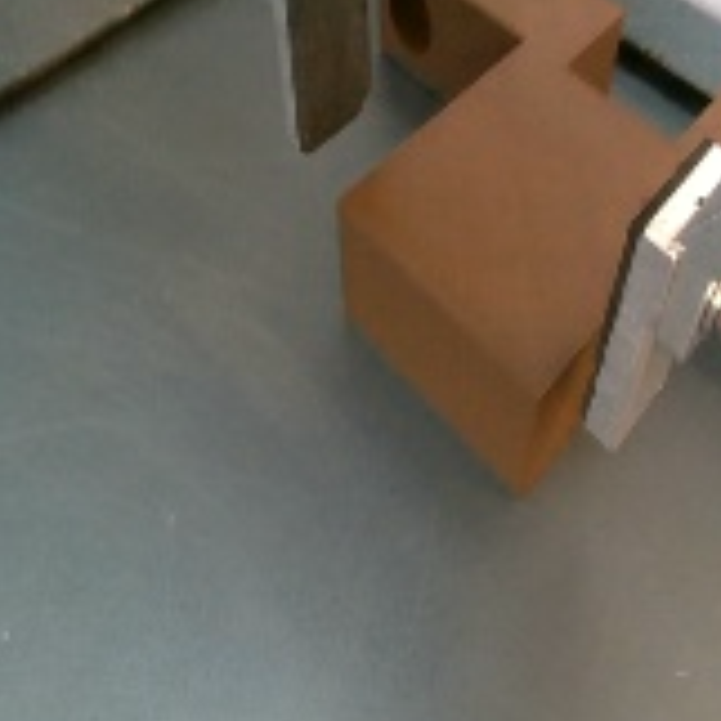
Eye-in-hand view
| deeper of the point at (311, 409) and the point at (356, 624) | point at (311, 409) |
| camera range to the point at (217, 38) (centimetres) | 25 |
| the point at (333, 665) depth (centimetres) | 14 |
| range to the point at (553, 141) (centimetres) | 17 |
